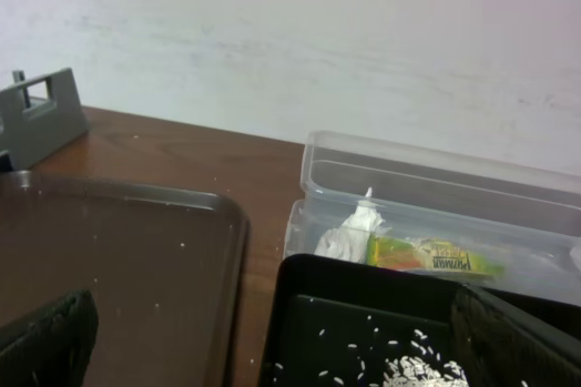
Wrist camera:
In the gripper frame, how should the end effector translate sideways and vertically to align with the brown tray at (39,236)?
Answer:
Left: 22.0 cm / down: 11.7 cm.
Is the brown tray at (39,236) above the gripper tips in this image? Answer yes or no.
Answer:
Yes.
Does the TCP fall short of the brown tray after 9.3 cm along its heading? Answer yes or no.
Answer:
Yes.
